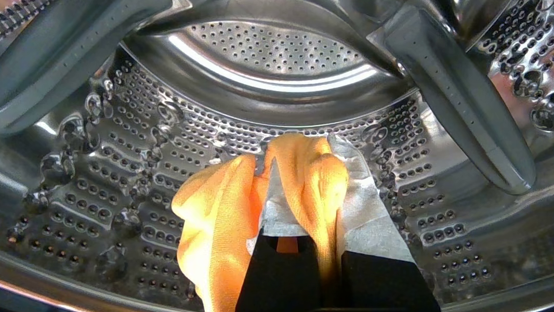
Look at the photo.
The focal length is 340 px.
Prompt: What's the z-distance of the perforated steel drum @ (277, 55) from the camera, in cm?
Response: It's 54.3 centimetres away.

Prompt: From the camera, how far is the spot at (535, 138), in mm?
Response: About 323 millimetres from the camera.

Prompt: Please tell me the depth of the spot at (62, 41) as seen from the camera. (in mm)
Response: Its depth is about 350 millimetres.

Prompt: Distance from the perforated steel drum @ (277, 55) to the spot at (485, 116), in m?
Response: Around 0.316 metres.

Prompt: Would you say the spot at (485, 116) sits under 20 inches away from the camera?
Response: Yes.

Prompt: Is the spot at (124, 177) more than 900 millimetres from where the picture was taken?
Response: No.

